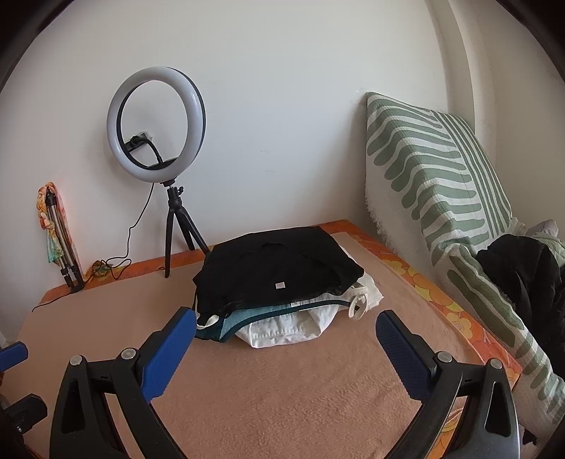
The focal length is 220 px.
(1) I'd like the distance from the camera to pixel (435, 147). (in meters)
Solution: 0.473m, roughly.
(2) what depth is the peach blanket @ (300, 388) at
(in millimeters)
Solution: 229mm from the camera.
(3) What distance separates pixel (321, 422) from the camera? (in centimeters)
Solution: It's about 18.5cm away.
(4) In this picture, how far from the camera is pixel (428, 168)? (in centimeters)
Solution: That's 43.5cm.
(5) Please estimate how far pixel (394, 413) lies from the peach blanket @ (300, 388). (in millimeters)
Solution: The distance is about 125mm.
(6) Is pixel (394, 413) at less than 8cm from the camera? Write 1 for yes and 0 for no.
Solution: 0
